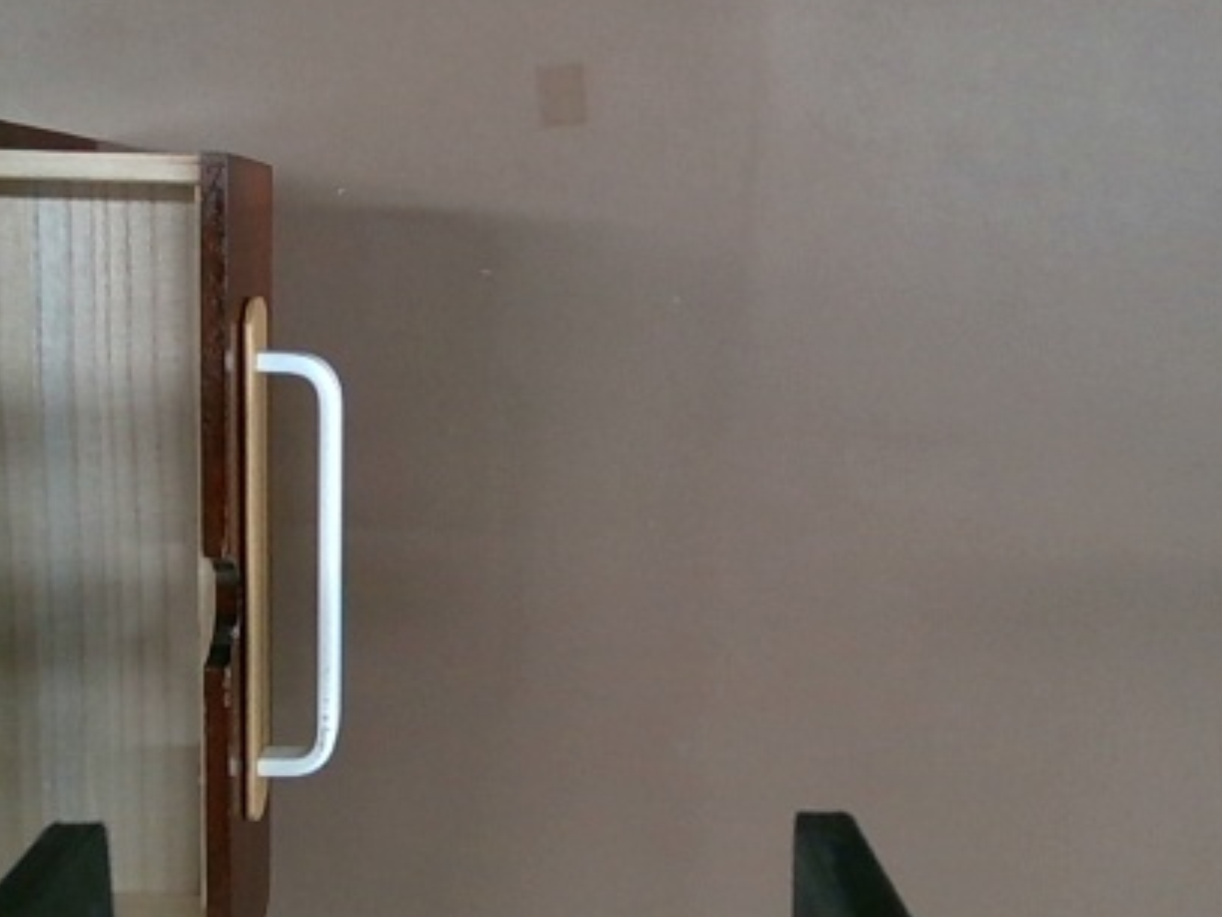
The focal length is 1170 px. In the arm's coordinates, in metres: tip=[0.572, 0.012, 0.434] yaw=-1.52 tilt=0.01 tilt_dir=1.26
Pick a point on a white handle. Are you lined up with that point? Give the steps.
White handle: pixel (286, 364)
Spot straight below the gripper: (507, 374)
Offset right in the picture: about -0.078 m
Offset up in the picture: about 0.026 m
Picture right, in the arm's axes = (cos(yaw), sin(yaw)) = (cos(-1.52), sin(-1.52)) = (0.051, -0.999)
Picture up, in the arm's axes = (-sin(yaw), cos(yaw)) = (0.999, 0.051)
Move = offset right * picture right + offset up * picture up = -0.078 * (0.051, -0.999) + 0.026 * (0.999, 0.051) = (0.022, 0.079) m
Goal = tip + move = (0.572, 0.012) + (0.022, 0.079) = (0.594, 0.091) m
Distance to move = sqrt(0.022^2 + 0.079^2) = 0.082 m
Lined up (within 0.02 m)? 0.082 >= 0.02, so no
